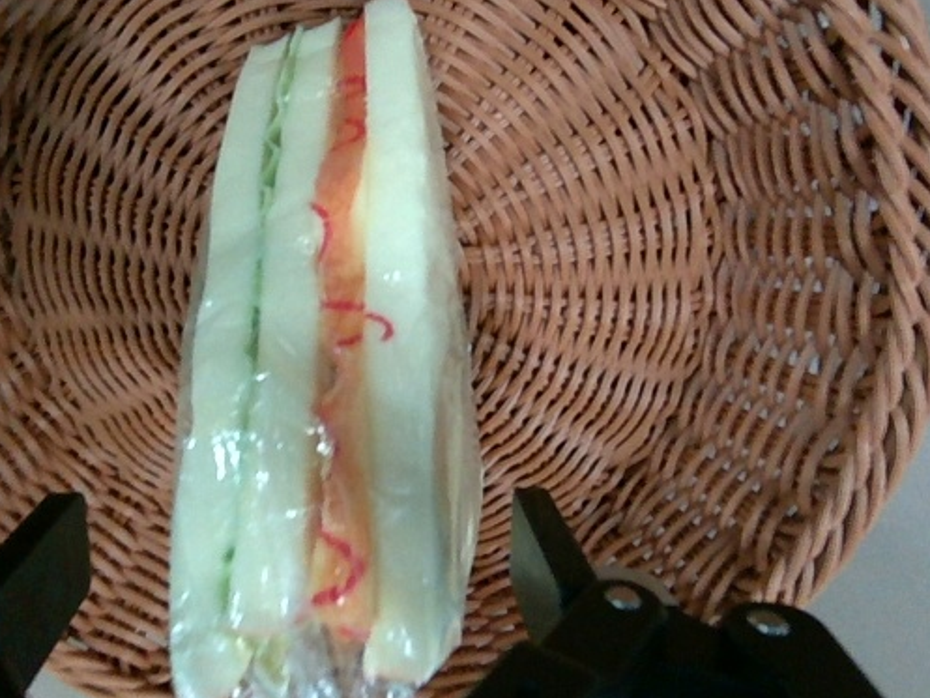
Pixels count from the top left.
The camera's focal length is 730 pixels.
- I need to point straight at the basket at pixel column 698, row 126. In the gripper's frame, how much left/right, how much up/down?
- right: 0.094 m / up: 0.085 m
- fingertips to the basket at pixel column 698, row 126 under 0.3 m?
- yes
